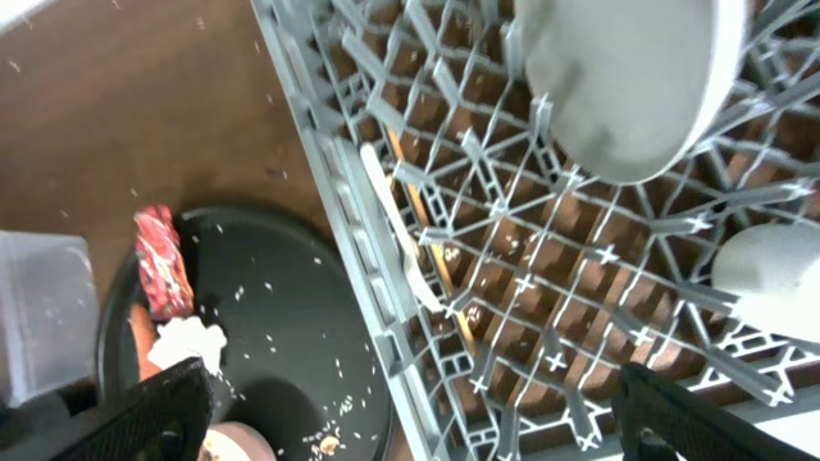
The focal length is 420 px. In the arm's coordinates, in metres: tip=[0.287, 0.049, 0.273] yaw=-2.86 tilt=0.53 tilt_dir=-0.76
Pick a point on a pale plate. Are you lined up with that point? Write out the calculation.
Pale plate: pixel (629, 77)
Where the gripper would land: (497, 276)
Gap right in the image: about 0.085 m
Gap up in the image: about 0.133 m
Image right, in the arm's axes = (cos(yaw), sin(yaw)) = (cos(-2.86), sin(-2.86)) = (-0.961, -0.278)
Image up, in the arm's axes = (-sin(yaw), cos(yaw)) = (0.278, -0.961)
Move = gap right * image right + gap up * image up = 0.085 * (-0.961, -0.278) + 0.133 * (0.278, -0.961) = (-0.045, -0.151) m
Target = tip + move = (0.287, 0.049) + (-0.045, -0.151) = (0.242, -0.102) m
Length of the move = sqrt((-0.045)^2 + (-0.151)^2) = 0.158 m
Lined up (within 0.02 m)? 0.158 >= 0.02, so no
